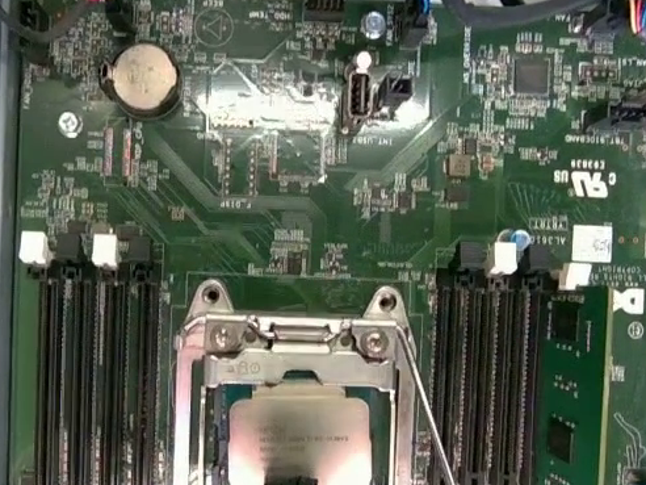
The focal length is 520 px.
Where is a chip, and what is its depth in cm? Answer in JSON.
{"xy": [531, 69], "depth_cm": 16.6}
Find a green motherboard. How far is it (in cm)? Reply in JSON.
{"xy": [247, 187], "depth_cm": 16.5}
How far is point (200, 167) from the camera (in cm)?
16.5
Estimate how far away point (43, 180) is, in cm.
16.4
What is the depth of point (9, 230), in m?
0.162
